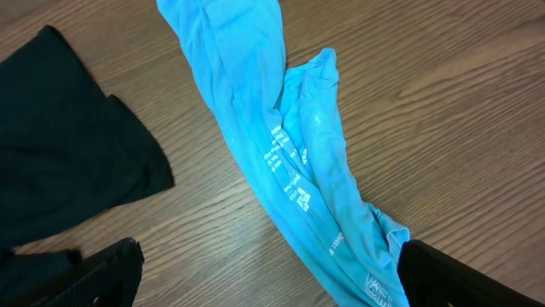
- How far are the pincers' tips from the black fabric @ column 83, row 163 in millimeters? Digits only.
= 365
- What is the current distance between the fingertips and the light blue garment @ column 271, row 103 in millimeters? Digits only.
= 274
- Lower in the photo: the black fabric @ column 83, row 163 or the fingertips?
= the fingertips
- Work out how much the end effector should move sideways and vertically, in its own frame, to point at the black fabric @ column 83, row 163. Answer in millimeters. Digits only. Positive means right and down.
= [-249, 93]
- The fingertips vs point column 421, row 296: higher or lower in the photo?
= higher
